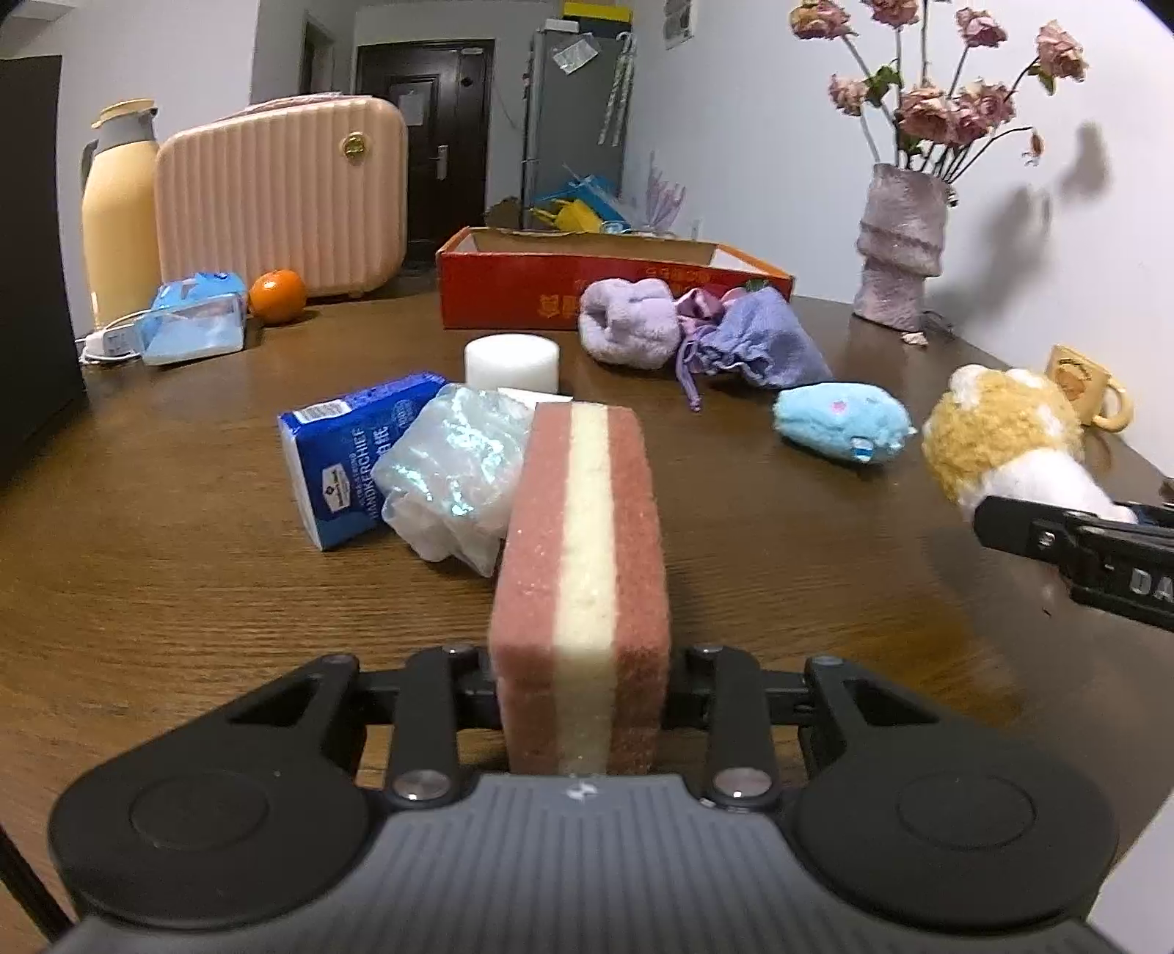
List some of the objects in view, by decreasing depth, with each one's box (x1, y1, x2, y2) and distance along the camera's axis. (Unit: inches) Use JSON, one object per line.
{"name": "pink suitcase", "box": [156, 95, 407, 296], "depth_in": 18.4}
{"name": "orange fruit", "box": [249, 269, 307, 325], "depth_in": 18.1}
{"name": "red cardboard box", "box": [437, 227, 794, 330], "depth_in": 17.3}
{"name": "purple drawstring bag", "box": [677, 287, 833, 410], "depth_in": 14.5}
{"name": "white cylinder", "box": [464, 334, 559, 394], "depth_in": 12.5}
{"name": "blue plush toy", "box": [774, 382, 915, 464], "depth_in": 11.2}
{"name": "blue tissue pack", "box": [278, 372, 447, 550], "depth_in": 7.5}
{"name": "clear plastic bag", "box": [371, 385, 533, 578], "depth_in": 6.7}

